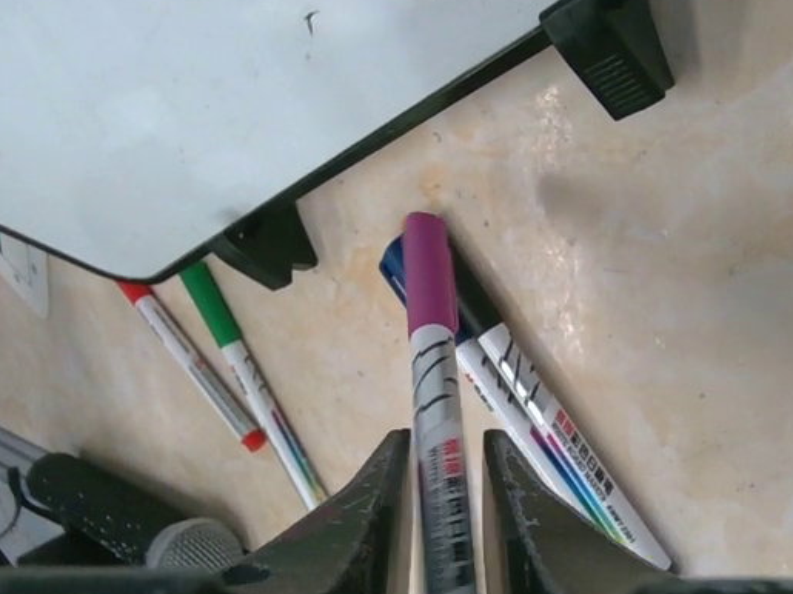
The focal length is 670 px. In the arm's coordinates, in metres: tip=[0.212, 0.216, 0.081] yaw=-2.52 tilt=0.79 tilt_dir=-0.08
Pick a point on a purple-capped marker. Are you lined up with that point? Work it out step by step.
Purple-capped marker: at (431, 331)
Spot straight below the gripper: (593, 349)
Offset right in the picture ≈ -0.010 m
Offset up in the picture ≈ 0.023 m
Picture right, in the arm's axes = (cos(yaw), sin(yaw)) = (cos(-2.52), sin(-2.52)) = (-0.813, -0.582)
Picture up, in the arm's axes = (-sin(yaw), cos(yaw)) = (0.582, -0.813)
Move = offset right × picture right + offset up × picture up = -0.010 × (-0.813, -0.582) + 0.023 × (0.582, -0.813) = (0.022, -0.013) m
Target = tip + move = (0.212, 0.216) + (0.022, -0.013) = (0.234, 0.203) m
Length of the move = √(0.022² + (-0.013)²) = 0.026 m
Lined up (within 0.02 m)? 0.026 ≥ 0.02, so no
